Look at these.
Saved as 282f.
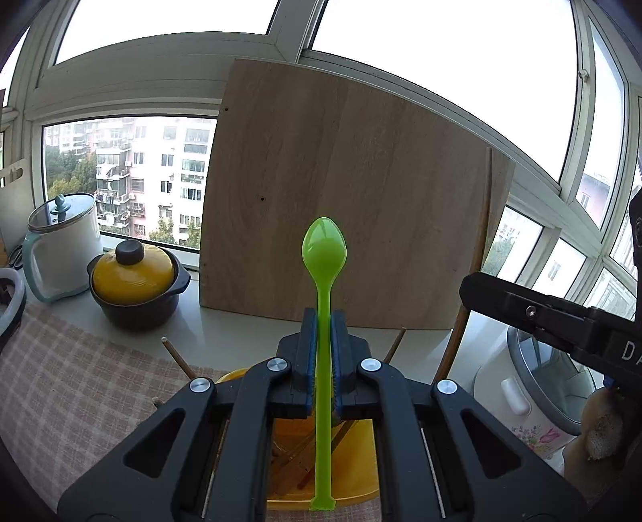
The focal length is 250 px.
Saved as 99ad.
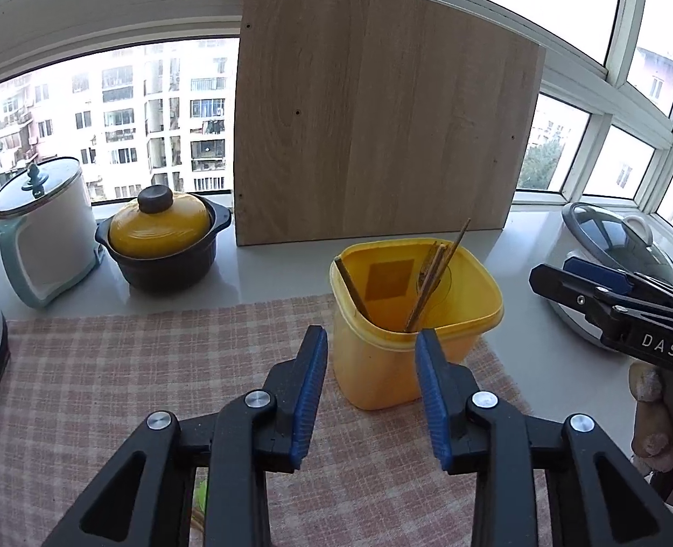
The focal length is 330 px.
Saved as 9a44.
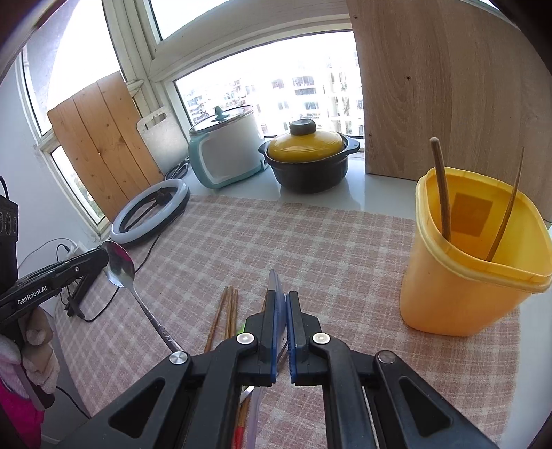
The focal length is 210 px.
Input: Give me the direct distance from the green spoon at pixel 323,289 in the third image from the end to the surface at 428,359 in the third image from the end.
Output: 16.1 inches
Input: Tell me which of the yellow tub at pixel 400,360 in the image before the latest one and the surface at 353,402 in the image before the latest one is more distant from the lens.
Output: the surface at 353,402 in the image before the latest one
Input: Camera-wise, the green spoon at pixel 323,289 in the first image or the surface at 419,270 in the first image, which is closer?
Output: the green spoon at pixel 323,289 in the first image
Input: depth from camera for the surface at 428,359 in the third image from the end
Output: 16.6 inches
